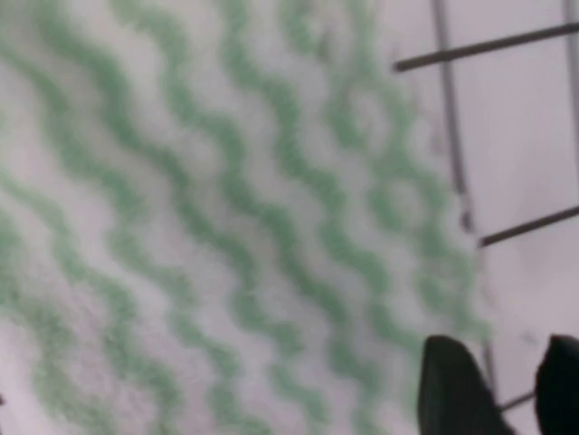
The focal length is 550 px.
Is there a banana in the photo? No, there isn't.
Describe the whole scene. A white cloth with wavy green stripes covers most of the view, lying on white tiles separated by dark lines. Two dark gripper fingertips poke in at the bottom right. The image is somewhat blurry.
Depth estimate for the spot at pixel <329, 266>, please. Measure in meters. 0.136
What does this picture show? It shows a white cloth with wavy green stripes lying on a white tiled surface, with dark gripper fingertips at the bottom right.
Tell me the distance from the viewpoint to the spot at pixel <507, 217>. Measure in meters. 0.151
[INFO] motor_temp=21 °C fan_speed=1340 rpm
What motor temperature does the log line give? The motor temperature is 21 °C.
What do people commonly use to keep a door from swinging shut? A doorstop.
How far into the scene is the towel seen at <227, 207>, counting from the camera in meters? 0.125
